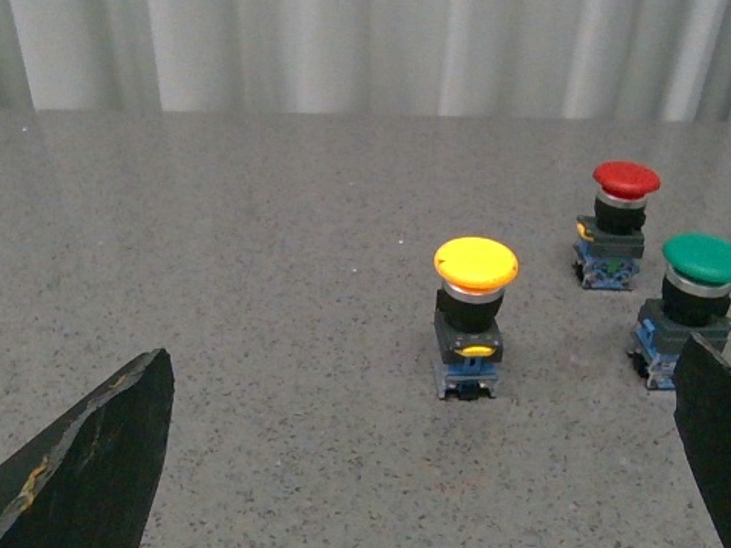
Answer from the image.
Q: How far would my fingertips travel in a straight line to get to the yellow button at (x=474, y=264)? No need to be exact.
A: around 183 millimeters
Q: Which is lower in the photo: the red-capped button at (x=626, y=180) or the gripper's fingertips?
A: the gripper's fingertips
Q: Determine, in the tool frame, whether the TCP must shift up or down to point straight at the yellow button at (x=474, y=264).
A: down
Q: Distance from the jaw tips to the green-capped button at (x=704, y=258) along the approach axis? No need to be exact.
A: around 166 millimeters
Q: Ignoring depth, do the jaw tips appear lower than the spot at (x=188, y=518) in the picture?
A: no
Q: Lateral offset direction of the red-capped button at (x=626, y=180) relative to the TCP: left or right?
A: right
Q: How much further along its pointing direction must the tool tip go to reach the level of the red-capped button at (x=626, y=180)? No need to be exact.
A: around 247 millimeters
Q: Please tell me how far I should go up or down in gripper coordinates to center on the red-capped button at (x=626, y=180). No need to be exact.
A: down by 80 millimeters
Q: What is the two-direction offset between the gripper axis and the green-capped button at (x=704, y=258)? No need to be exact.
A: right by 157 millimeters, then down by 84 millimeters
